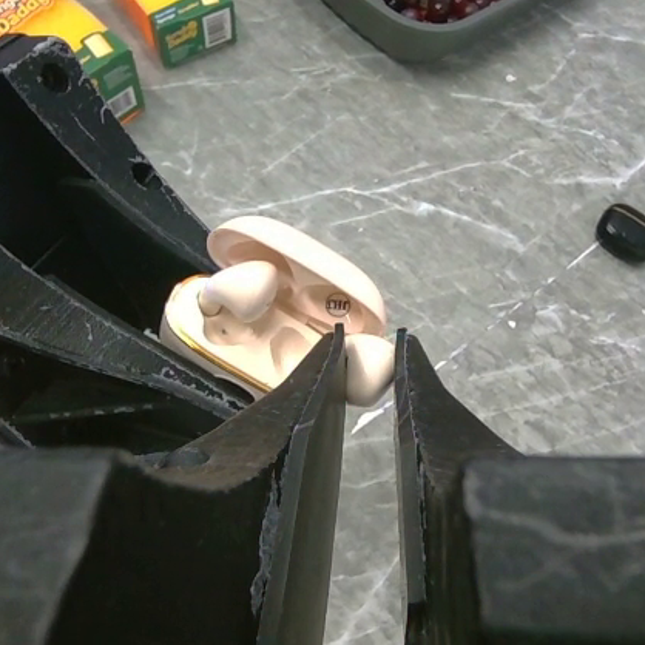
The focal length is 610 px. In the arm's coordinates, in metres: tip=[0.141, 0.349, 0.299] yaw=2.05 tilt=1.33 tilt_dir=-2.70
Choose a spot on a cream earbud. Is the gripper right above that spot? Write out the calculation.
Cream earbud: pixel (368, 351)
Going straight down, the gripper lands at: (318, 487)
Offset right in the picture ≈ 0.000 m
Offset up in the picture ≈ 0.000 m
Picture right, in the arm's axes = (cos(yaw), sin(yaw)) = (cos(2.05), sin(2.05)) = (-0.461, 0.887)
Picture up, in the arm's axes = (-sin(yaw), cos(yaw)) = (-0.887, -0.461)
Move = offset right * picture right + offset up * picture up = 0.000 * (-0.461, 0.887) + 0.000 * (-0.887, -0.461) = (0.000, 0.000) m
Goal = tip + move = (0.141, 0.349) + (0.000, 0.000) = (0.141, 0.349) m
Distance to move = sqrt(0.000^2 + 0.000^2) = 0.000 m
Lined up (within 0.02 m)? 0.000 < 0.02, so yes
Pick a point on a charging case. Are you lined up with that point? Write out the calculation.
Charging case: pixel (326, 292)
Going straight down, the gripper lands at: (318, 487)
Offset right in the picture ≈ -0.011 m
Offset up in the picture ≈ 0.017 m
Picture right, in the arm's axes = (cos(yaw), sin(yaw)) = (cos(2.05), sin(2.05)) = (-0.461, 0.887)
Picture up, in the arm's axes = (-sin(yaw), cos(yaw)) = (-0.887, -0.461)
Move = offset right * picture right + offset up * picture up = -0.011 * (-0.461, 0.887) + 0.017 * (-0.887, -0.461) = (-0.010, -0.018) m
Goal = tip + move = (0.141, 0.349) + (-0.010, -0.018) = (0.131, 0.331) m
Distance to move = sqrt((-0.010)^2 + (-0.018)^2) = 0.021 m
Lined up (within 0.02 m)? 0.021 >= 0.02, so no
